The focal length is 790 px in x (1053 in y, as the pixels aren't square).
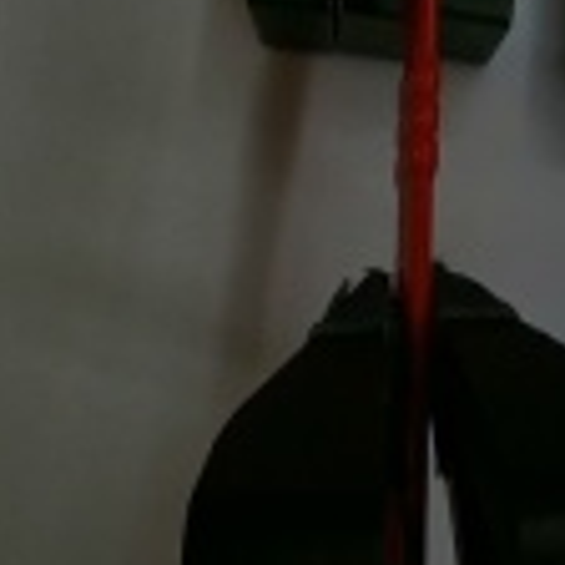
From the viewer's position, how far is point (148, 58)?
0.226m

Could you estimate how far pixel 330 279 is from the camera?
0.221 metres

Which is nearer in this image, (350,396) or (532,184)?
(350,396)

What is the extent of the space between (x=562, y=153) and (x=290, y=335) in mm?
85

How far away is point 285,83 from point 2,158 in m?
0.080

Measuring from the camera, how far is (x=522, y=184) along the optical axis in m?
0.215

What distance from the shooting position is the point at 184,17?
22.5 cm

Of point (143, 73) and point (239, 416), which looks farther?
point (143, 73)

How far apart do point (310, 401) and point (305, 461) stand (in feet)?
0.035

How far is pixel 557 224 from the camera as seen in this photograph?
0.214 metres

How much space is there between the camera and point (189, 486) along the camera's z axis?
224 millimetres

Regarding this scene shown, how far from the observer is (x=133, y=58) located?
0.741 feet

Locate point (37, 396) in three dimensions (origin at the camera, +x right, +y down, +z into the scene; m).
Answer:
(-0.066, 0.022, 0.228)

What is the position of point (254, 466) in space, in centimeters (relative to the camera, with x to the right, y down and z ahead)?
(-0.3, 1.4, 8.2)

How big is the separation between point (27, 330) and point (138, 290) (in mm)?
31

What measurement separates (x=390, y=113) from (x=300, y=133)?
0.026 meters

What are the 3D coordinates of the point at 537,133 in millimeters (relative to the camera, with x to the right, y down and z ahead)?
(72, -31, 214)

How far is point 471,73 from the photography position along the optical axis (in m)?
0.216

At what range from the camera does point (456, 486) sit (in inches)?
4.45

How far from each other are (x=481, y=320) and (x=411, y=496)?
21 mm

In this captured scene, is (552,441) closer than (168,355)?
Yes
